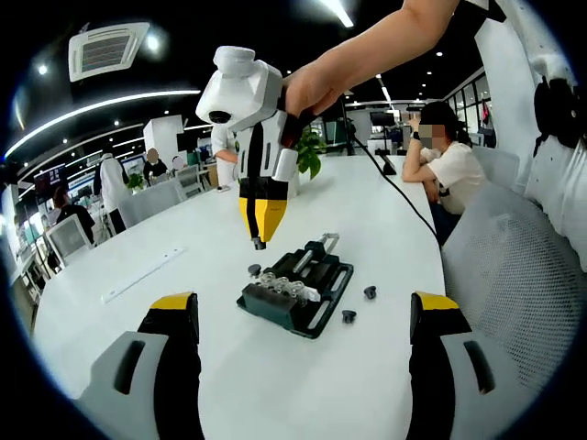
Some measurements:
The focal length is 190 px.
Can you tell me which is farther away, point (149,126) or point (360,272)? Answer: point (149,126)
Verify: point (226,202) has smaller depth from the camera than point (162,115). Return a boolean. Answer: true
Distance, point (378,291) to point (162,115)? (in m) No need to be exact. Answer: 6.26 meters
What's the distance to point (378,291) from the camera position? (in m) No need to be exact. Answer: 0.26 meters
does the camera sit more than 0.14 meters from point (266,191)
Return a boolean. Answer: true
